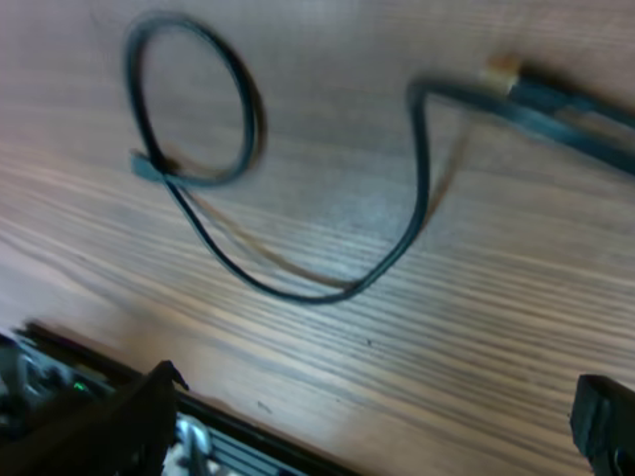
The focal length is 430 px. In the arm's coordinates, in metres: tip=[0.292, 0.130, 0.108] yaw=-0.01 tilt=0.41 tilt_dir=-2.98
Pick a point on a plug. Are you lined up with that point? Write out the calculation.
Plug: at (504, 76)
Where the gripper would land: (487, 199)
Offset right in the image ≈ 0.001 m
Offset up in the image ≈ 0.052 m
Image right, in the arm's axes = (cos(yaw), sin(yaw)) = (cos(-0.01), sin(-0.01)) = (1.000, -0.010)
Image up, in the arm's axes = (-sin(yaw), cos(yaw)) = (0.010, 1.000)
Move = offset right × image right + offset up × image up = 0.001 × (1.000, -0.010) + 0.052 × (0.010, 1.000) = (0.002, 0.052) m
New position = tip + move = (0.292, 0.130) + (0.002, 0.052) = (0.294, 0.182) m
Length of the move = √(0.002² + 0.052²) = 0.052 m
Lined up (within 0.02 m)? 0.052 ≥ 0.02, so no
